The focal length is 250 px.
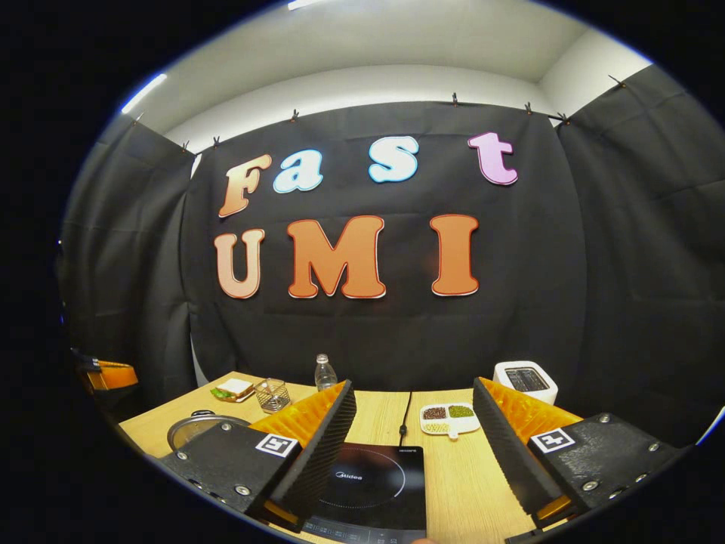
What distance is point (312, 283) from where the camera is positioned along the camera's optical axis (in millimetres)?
885

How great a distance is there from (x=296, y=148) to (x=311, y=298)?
742 millimetres

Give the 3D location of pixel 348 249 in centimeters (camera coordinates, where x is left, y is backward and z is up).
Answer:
(5.1, -86.1, 9.0)

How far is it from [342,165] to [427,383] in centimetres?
101.6

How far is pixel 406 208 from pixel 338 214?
251 mm

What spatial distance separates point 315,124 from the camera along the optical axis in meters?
0.92

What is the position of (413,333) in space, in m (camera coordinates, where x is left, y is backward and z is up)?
(-0.174, -0.808, -0.246)

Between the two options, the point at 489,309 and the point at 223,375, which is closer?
the point at 489,309

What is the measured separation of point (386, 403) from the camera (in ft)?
2.19

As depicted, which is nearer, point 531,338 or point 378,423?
point 378,423

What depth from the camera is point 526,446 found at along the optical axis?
0.171 feet

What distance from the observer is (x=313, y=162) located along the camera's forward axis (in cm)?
90.5

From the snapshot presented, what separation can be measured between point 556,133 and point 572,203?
46.2 cm

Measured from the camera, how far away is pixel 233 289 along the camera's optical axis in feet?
3.08

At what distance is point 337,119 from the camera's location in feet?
2.97

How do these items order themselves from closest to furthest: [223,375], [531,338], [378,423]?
[378,423]
[531,338]
[223,375]

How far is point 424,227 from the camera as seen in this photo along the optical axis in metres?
0.81

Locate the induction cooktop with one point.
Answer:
[374, 483]
